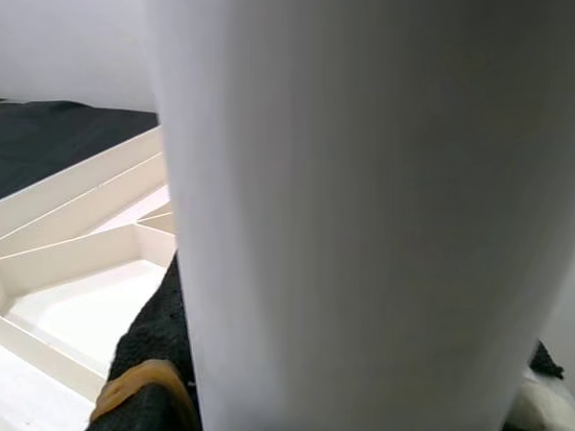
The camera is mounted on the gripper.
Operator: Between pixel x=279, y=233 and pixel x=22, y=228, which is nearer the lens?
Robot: pixel x=279, y=233
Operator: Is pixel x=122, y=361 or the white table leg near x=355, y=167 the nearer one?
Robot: the white table leg near x=355, y=167
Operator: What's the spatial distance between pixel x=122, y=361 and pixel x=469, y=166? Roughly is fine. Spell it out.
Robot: six centimetres
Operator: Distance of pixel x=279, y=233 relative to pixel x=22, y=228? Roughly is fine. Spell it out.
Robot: twenty-eight centimetres
